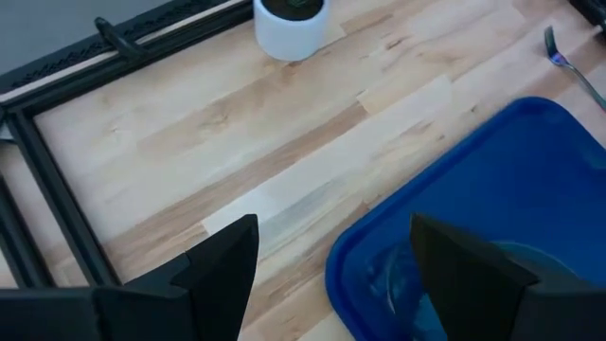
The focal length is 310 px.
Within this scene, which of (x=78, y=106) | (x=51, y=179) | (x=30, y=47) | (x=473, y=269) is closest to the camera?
(x=473, y=269)

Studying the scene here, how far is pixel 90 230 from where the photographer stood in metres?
0.344

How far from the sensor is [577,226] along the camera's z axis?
1.408 feet

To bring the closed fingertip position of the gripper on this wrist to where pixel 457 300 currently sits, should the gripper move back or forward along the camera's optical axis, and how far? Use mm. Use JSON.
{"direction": "back", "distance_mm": 31}

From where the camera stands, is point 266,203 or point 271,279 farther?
point 266,203

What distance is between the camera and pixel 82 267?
32.7cm

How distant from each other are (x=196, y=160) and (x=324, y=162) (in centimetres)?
16.6

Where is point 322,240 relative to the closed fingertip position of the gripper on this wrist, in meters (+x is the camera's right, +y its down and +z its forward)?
(0.011, 0.064, 0.272)

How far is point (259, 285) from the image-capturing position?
0.357 metres

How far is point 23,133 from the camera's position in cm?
35.7

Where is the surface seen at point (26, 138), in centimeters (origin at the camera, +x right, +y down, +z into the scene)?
(-32.7, -4.1, 35.4)

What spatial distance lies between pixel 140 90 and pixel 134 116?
1.50 inches

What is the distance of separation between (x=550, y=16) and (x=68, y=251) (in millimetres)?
829

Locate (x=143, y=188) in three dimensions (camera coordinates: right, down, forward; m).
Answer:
(-0.198, 0.019, 0.373)

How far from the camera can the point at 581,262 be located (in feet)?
1.357

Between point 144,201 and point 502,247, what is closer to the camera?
point 144,201

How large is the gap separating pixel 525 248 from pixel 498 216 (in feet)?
0.164

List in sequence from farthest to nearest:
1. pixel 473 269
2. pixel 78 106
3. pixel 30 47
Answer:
pixel 30 47 > pixel 78 106 > pixel 473 269

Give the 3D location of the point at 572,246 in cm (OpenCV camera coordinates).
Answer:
(36.8, 10.1, 41.9)

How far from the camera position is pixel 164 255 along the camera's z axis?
0.354 metres

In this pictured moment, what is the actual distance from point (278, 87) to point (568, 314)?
1.383 feet

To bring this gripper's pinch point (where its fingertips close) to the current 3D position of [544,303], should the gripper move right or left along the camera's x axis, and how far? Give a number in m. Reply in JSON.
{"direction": "right", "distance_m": 0.032}

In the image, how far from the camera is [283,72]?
444 mm

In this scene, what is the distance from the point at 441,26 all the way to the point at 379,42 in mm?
122

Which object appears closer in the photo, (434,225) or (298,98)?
(434,225)

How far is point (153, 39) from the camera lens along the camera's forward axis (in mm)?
415

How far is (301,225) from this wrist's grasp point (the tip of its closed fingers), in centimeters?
27.8
